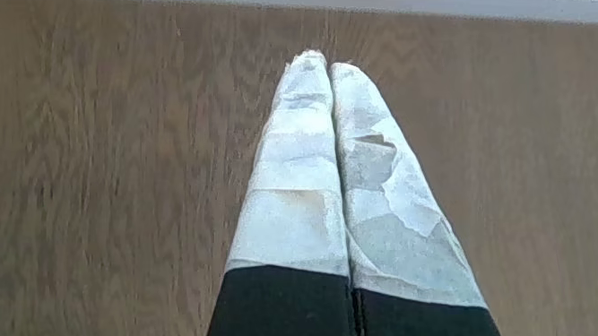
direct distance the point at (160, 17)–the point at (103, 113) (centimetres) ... 15
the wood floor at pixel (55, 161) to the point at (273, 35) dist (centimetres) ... 32
